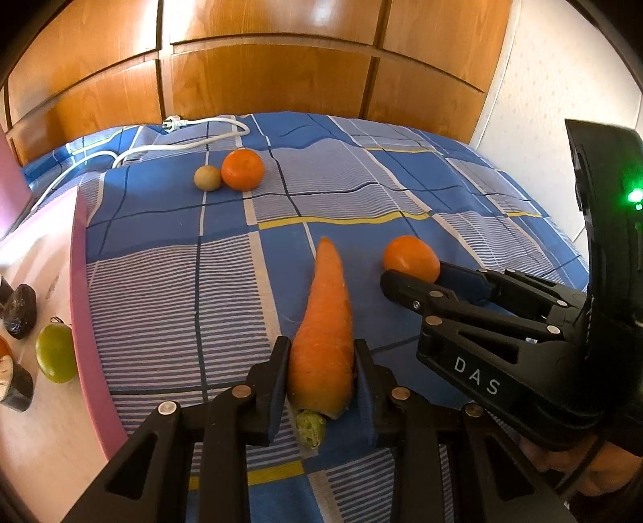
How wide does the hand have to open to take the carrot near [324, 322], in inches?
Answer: About 1.1 inches, judging by the image.
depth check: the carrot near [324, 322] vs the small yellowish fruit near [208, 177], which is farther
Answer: Farther: the small yellowish fruit
